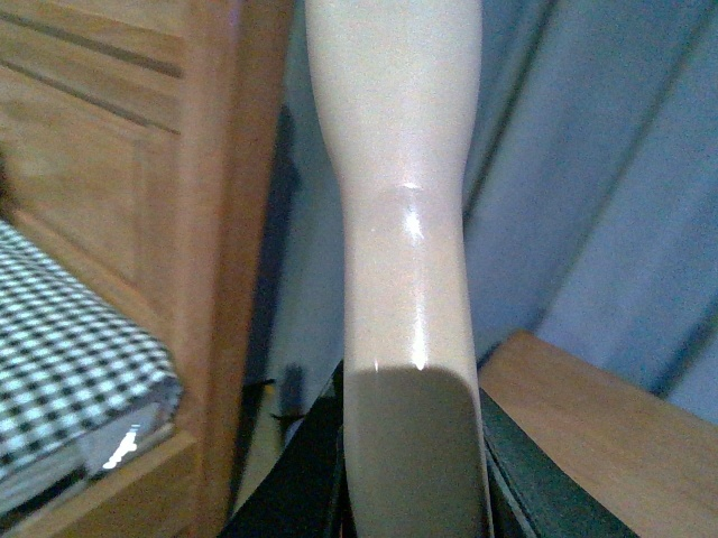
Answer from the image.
Q1. Which lies at the greater depth: the pale handle at <398, 168> or the wooden counter at <606, 438>?
A1. The wooden counter

Q2. Estimate depth: point <375, 333>. A rough figure will do.
A2. 3 inches

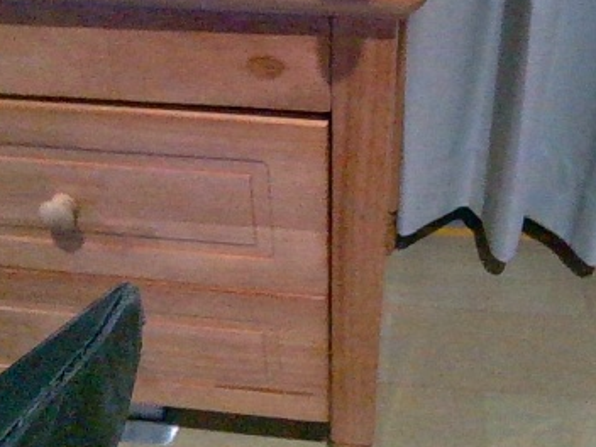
Q3. Which lies at the greater depth: point <68, 366> or point <132, 236>?
A3. Point <132, 236>

Q4. Estimate depth: point <512, 136>. A rough figure will do.
A4. 33 inches

